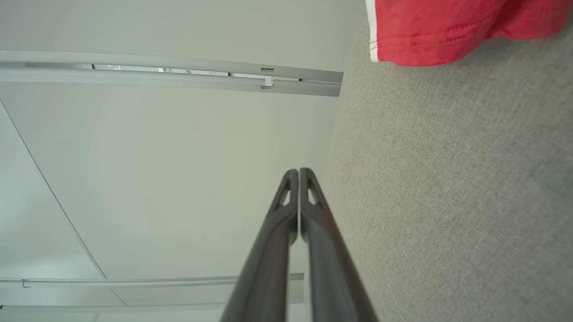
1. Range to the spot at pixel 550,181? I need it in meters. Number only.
0.100
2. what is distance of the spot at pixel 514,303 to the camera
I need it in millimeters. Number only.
114
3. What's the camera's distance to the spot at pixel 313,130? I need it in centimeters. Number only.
76.6
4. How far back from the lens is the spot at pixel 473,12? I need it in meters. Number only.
0.098
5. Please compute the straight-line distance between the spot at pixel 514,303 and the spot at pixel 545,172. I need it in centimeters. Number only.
7.1
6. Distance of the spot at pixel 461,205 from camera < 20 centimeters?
yes
